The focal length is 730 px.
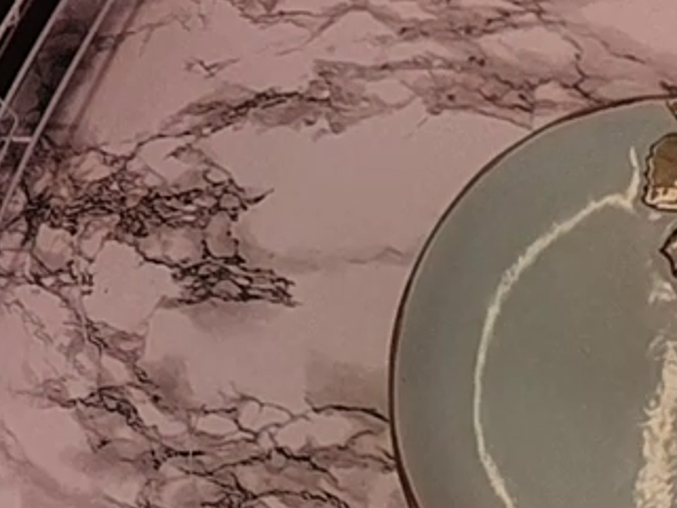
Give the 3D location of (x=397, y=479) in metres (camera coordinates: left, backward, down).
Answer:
(-0.021, -0.253, 0.081)

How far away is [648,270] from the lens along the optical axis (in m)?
0.24

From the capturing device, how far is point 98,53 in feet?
1.43

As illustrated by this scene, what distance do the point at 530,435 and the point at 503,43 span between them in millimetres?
171

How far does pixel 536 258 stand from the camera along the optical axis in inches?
10.15

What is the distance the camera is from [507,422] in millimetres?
245

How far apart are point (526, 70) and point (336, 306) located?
0.13 meters

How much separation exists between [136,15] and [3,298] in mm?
190

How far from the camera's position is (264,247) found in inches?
12.53

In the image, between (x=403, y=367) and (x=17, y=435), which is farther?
(x=17, y=435)

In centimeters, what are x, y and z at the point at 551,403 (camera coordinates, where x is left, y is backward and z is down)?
(-7.4, -24.0, 5.1)

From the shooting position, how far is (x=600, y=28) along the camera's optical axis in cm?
29.0

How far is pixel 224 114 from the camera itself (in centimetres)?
36.2

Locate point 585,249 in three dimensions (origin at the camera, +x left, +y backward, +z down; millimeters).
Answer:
(-89, -252, -3)

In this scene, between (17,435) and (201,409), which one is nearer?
(201,409)

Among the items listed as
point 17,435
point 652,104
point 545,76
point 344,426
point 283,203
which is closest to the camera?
point 652,104

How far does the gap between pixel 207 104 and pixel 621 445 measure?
0.854 feet

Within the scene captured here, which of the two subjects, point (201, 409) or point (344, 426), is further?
point (201, 409)

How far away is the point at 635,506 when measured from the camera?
0.21 meters

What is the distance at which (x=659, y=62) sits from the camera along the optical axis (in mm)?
273

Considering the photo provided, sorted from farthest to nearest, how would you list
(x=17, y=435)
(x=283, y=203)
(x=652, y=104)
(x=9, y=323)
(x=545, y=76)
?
1. (x=9, y=323)
2. (x=17, y=435)
3. (x=283, y=203)
4. (x=545, y=76)
5. (x=652, y=104)

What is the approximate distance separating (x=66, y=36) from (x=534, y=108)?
330 millimetres

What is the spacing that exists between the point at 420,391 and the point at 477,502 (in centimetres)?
4.3
